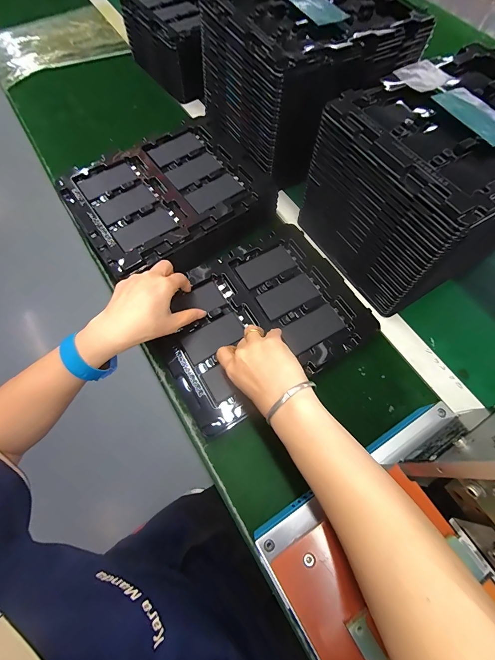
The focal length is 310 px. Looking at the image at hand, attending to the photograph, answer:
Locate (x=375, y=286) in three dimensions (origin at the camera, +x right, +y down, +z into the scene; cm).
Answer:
(18.1, -6.1, 43.8)

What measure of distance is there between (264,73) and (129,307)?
1.138 feet

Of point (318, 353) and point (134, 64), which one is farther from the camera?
point (134, 64)

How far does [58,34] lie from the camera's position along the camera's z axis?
0.758 m

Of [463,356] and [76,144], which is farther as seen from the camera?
[76,144]

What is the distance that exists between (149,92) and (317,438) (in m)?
0.923

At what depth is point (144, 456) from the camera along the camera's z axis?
63.0 centimetres

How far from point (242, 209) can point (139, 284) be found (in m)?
0.200

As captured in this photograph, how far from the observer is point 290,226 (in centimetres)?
48.6

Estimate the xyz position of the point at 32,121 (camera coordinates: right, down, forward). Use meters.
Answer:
(-0.445, -0.432, 0.643)

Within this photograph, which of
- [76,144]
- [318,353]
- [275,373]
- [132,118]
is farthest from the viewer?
[132,118]

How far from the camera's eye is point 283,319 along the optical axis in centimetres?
43.2

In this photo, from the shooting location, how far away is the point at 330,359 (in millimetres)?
415

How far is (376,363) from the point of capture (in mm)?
428

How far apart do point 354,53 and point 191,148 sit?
0.861 feet

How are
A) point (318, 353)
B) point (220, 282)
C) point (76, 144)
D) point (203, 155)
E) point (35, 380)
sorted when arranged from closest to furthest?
point (35, 380) → point (318, 353) → point (220, 282) → point (203, 155) → point (76, 144)

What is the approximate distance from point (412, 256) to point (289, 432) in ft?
0.835

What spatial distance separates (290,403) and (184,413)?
0.182m

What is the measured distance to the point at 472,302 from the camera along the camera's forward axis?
483mm

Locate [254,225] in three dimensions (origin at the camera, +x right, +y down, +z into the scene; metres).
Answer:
(0.011, -0.161, 0.480)

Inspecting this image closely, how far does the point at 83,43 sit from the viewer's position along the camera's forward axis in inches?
29.64

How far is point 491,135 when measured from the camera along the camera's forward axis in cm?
34.2

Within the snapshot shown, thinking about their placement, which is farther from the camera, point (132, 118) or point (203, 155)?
point (132, 118)
